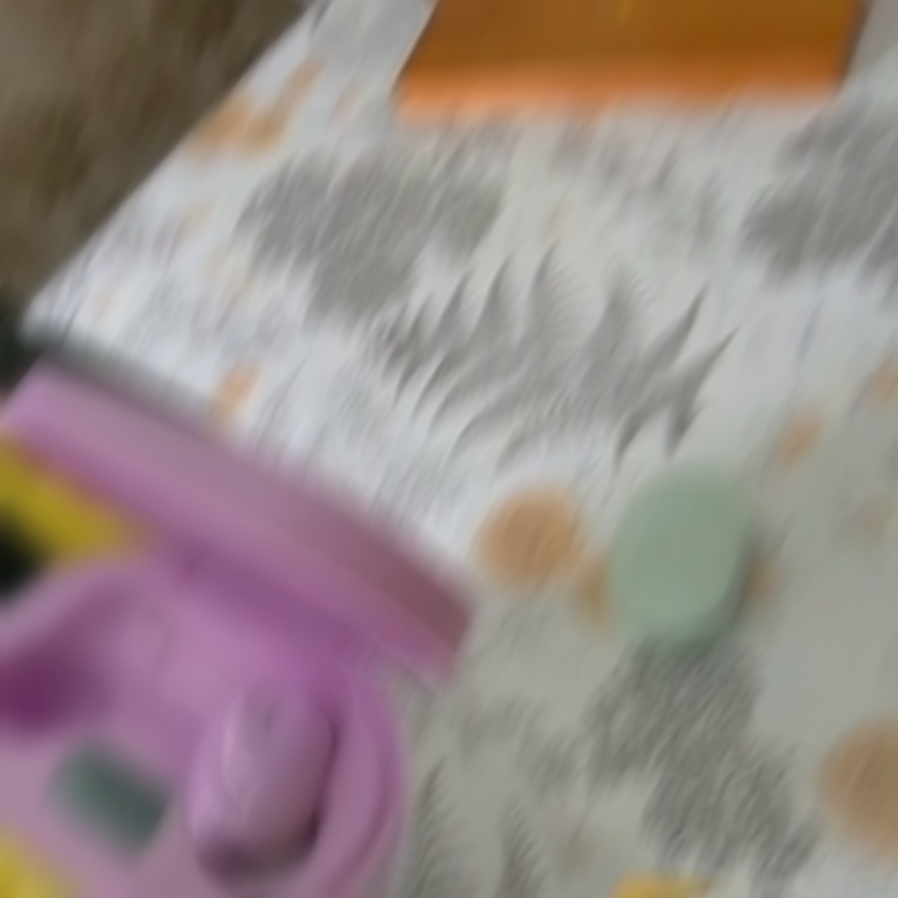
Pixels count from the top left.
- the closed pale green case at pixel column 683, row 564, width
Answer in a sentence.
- It measures about 1.7 inches.
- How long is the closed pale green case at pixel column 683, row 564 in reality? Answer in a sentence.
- I'd put the closed pale green case at pixel column 683, row 564 at 2.4 inches.
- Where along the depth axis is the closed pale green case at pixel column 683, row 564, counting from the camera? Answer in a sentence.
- It's roughly 14.1 inches from the lens.
